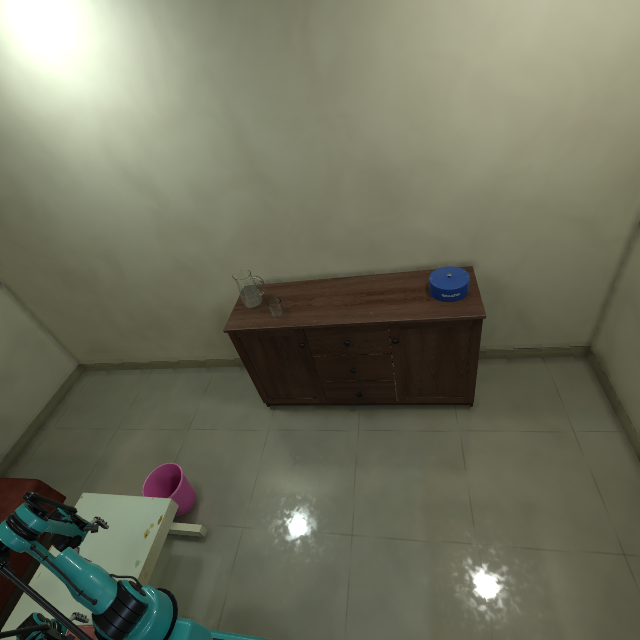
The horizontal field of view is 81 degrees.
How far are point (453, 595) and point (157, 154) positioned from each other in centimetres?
254.7

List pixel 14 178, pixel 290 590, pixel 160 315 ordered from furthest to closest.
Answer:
pixel 160 315
pixel 14 178
pixel 290 590

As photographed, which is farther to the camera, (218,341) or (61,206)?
(218,341)

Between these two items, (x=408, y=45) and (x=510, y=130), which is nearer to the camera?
(x=408, y=45)

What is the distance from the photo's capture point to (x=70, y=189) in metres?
2.123

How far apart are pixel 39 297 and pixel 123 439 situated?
125.2 centimetres

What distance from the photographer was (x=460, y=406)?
2339mm

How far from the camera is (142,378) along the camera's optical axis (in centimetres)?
315.4

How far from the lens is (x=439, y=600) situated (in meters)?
1.652

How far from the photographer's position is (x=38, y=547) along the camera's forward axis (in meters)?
1.012

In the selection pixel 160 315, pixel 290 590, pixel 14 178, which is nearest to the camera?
pixel 290 590

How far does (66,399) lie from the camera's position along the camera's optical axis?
3.156 meters

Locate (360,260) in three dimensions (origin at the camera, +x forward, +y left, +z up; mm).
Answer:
(2175, -238, 350)

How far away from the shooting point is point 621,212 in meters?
1.782

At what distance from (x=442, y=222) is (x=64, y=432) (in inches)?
122.77

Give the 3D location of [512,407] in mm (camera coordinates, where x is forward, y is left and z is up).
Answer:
(2262, -1177, -535)

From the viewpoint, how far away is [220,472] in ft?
7.692

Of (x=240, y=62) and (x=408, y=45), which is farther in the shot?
(x=240, y=62)

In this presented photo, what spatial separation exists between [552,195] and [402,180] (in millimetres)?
716

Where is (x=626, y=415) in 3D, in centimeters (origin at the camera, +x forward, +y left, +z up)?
(199.5, -165.3, -51.5)

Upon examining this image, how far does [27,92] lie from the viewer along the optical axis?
70.47 inches

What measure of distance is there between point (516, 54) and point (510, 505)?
2.027 meters

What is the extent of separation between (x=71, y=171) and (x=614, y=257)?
2963 millimetres
